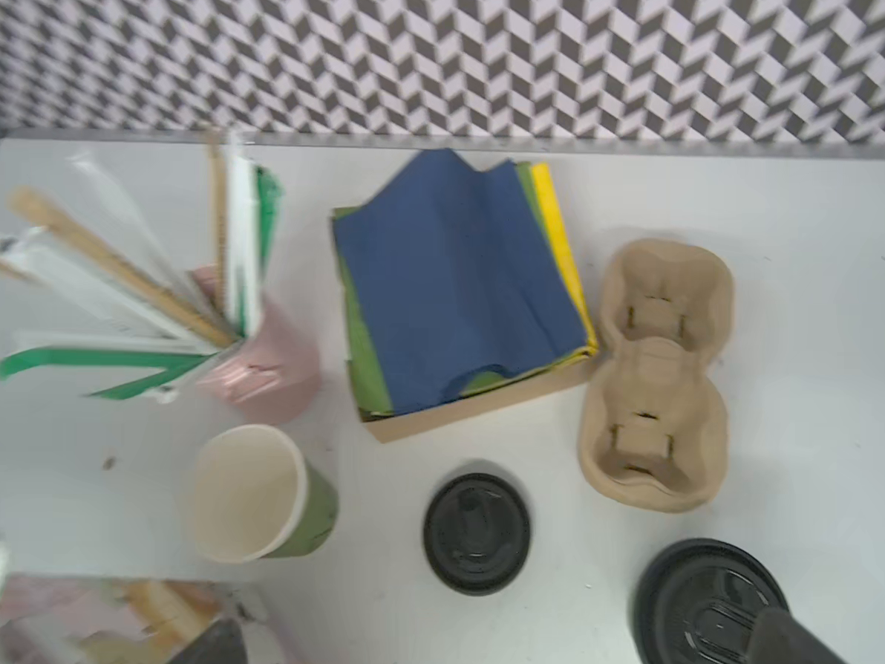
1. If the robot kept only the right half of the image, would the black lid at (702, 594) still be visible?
Yes.
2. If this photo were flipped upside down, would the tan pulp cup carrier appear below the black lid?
Yes.
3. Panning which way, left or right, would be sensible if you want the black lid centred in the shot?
Right.
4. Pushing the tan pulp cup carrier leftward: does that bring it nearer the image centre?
Yes.
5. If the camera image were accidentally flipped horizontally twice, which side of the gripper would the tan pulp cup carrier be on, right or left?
Right.
